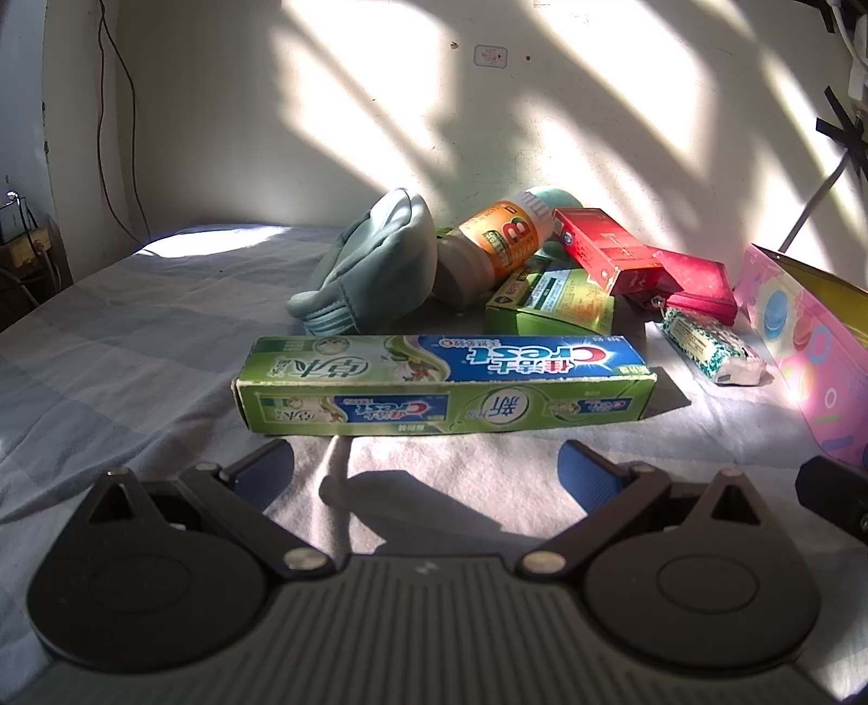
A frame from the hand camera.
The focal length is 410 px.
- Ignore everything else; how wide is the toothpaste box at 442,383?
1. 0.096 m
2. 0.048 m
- 2
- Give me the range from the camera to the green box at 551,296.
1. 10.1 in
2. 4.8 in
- 1
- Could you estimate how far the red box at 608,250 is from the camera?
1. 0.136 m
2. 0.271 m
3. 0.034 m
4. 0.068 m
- 2
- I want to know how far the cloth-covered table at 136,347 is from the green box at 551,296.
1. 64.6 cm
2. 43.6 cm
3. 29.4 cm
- 3
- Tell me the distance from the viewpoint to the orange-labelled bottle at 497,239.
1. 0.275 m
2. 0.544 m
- 1
